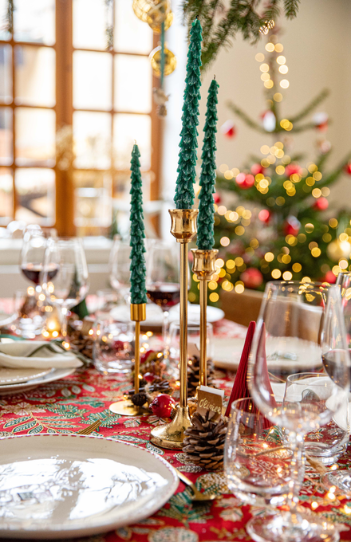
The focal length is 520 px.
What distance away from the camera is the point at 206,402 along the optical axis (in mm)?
613

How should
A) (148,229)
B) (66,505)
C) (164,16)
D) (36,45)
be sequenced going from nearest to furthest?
1. (66,505)
2. (164,16)
3. (148,229)
4. (36,45)

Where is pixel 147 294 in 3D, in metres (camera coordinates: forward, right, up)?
(0.95, -0.05, -0.04)

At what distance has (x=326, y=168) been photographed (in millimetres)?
3801

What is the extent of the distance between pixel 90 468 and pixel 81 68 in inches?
137

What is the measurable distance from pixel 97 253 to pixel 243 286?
1.04m

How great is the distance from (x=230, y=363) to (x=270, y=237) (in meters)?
2.21

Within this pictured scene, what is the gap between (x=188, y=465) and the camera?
565mm

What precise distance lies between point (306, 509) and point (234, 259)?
2465 millimetres

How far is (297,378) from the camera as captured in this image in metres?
0.59

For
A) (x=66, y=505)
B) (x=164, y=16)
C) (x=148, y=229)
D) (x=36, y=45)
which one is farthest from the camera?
(x=36, y=45)

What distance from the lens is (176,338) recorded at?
867 millimetres

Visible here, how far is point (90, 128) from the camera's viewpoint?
3.63m

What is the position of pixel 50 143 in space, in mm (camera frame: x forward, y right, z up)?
(3564, -863, 879)

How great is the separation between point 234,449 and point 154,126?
356 centimetres

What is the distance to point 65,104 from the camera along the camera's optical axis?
3.56 m

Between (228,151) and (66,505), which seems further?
(228,151)

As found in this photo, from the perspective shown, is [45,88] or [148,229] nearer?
[148,229]

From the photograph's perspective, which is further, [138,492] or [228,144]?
[228,144]

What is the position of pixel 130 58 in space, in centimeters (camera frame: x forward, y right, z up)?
(366, -32, 151)

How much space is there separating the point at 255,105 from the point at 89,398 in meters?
3.17

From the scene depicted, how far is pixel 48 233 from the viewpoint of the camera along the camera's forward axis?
5.01ft

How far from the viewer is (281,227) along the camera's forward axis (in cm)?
296
